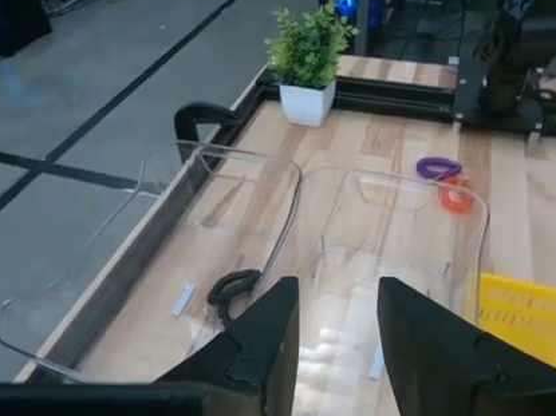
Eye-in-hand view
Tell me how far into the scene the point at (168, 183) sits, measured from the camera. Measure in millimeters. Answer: around 589 millimeters
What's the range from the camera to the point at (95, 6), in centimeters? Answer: around 381.9 centimeters
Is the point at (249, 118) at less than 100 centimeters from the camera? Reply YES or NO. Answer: YES
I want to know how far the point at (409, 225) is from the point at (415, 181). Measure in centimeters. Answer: around 8.0 centimeters
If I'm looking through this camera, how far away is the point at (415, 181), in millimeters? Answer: around 553 millimeters
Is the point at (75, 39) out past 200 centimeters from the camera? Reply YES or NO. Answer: YES
